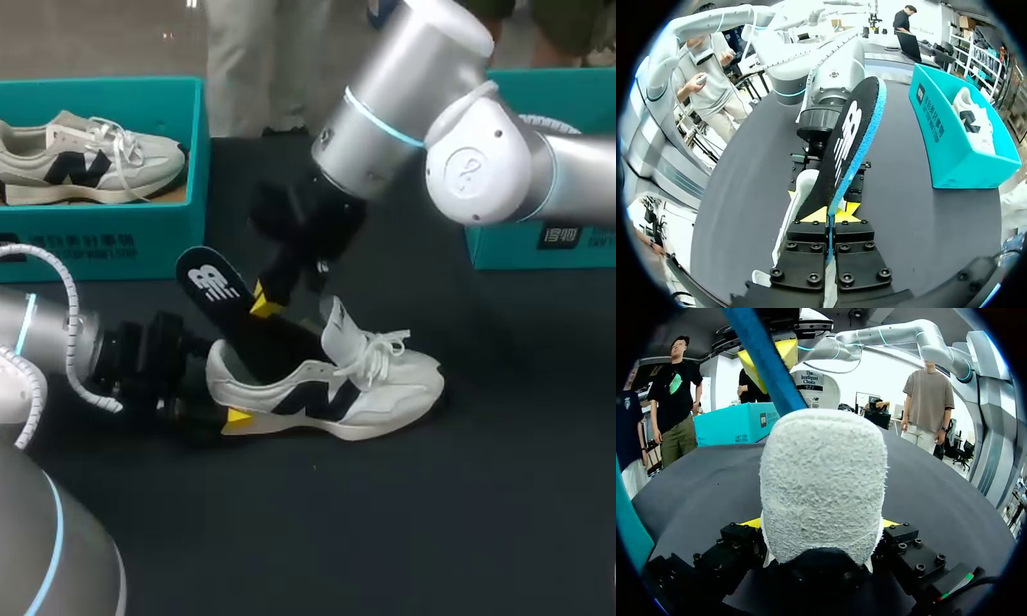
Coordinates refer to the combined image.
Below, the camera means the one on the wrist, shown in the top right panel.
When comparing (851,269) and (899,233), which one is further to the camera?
(899,233)

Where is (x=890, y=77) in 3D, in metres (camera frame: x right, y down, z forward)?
(0.277, -0.384, 0.515)

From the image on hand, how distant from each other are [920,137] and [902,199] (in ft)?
0.599

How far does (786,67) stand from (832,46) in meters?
0.102

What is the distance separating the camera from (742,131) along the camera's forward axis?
0.436 metres

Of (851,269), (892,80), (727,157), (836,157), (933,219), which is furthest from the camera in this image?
(892,80)

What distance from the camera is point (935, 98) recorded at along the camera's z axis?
0.217m

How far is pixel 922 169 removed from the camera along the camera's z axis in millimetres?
254

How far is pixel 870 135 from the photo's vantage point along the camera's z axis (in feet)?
0.245

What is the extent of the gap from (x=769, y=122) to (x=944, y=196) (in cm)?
55.7

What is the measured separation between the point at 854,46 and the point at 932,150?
11.13 inches

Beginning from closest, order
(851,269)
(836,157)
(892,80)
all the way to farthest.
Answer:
1. (851,269)
2. (836,157)
3. (892,80)

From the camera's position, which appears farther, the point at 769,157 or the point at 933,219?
the point at 769,157

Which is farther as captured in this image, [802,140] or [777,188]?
[802,140]

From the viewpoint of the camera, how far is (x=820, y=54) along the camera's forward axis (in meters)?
0.209

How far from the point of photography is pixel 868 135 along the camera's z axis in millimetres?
74

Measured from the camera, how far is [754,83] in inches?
113.81

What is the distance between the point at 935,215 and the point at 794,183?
28.0cm

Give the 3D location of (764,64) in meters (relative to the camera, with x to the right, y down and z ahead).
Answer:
(-0.134, -0.187, 0.196)

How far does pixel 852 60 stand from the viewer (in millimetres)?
196

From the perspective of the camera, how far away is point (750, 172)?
315 millimetres

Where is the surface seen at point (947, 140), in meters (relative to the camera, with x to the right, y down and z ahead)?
(0.220, -0.033, 0.186)

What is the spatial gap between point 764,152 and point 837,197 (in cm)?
32.5
